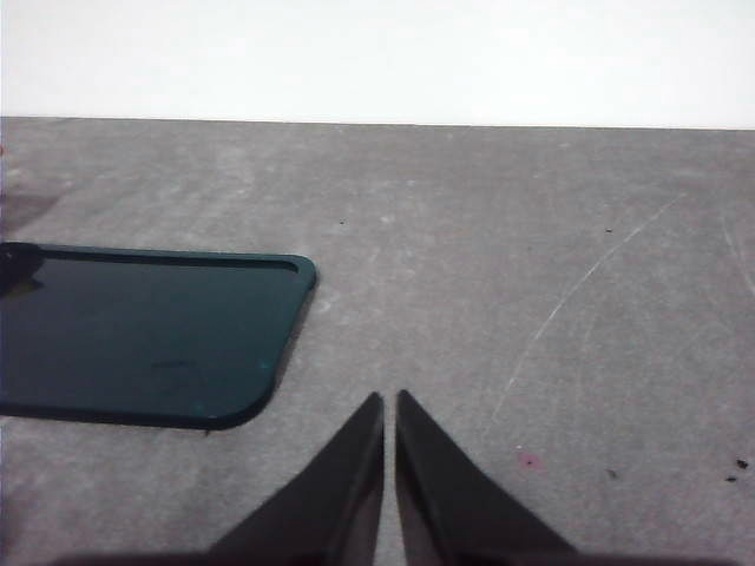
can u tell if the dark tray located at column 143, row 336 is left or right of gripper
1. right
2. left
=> 2
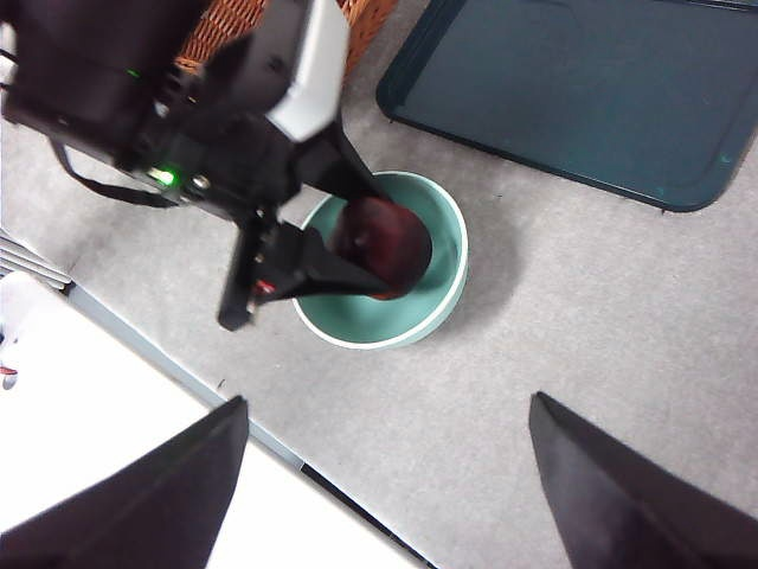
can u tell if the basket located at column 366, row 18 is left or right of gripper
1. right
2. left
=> 2
